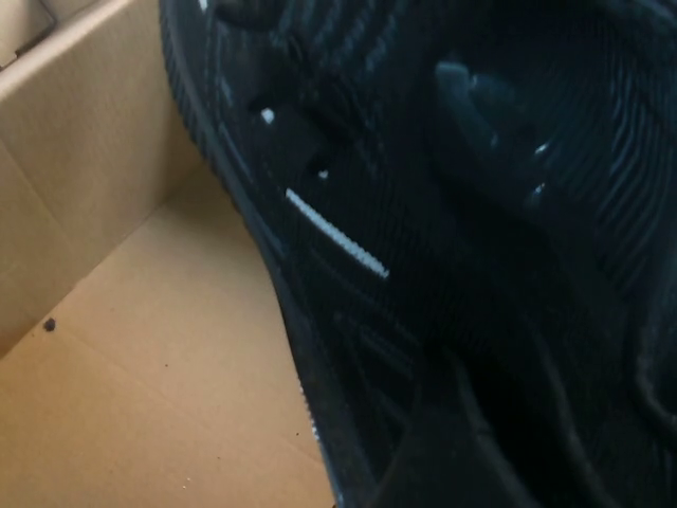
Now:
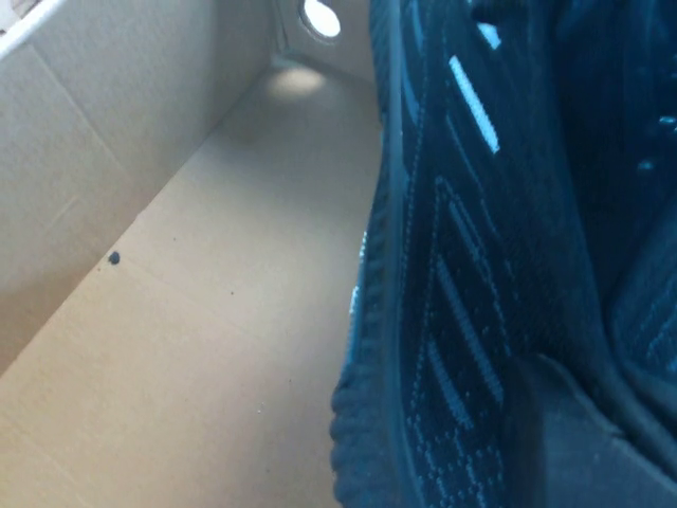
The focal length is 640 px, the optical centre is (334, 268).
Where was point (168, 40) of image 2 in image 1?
[123, 122]
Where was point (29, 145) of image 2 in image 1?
out of view
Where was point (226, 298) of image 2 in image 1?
[160, 371]
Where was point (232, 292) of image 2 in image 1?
[166, 364]
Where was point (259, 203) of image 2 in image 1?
[200, 278]
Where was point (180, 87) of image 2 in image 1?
[131, 164]
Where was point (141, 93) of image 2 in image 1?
[91, 169]
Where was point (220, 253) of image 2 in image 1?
[157, 325]
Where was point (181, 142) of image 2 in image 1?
[127, 215]
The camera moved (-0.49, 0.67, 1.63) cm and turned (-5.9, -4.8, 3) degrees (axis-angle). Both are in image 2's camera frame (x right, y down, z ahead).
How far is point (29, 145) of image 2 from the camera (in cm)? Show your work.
In image 1: out of view, so can't triangulate
Estimated depth ~ 28.3 cm
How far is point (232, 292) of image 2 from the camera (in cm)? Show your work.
In image 1: (166, 364)
Lens distortion: small
Without the rotation = (166, 364) rotated by (5.9, 4.8, -3) degrees = (227, 303)
Disparity in y = 303 - 292 = 11 px
Pixels from centre = 303 - 268 = 35 px
Depth = (focal length * move down - pixels from centre * move ahead) / disparity = (640 * 0.67 - 35 * 1.63) / 11 = (428.8 - 57.05) / 11 = 371.75 / 11 = 33.8 cm
